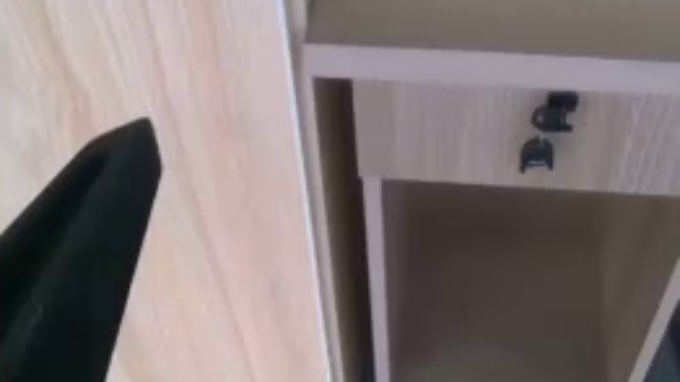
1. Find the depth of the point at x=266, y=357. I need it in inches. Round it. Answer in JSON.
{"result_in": 34}
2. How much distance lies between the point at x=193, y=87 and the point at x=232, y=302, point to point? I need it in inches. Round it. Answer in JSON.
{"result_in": 10}
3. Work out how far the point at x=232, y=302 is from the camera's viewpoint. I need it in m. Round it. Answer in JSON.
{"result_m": 0.80}
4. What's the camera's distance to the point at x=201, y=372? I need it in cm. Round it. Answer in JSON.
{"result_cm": 90}
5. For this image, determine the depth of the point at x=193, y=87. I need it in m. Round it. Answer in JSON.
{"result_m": 0.60}
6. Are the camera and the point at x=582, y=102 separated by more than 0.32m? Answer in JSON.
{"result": true}
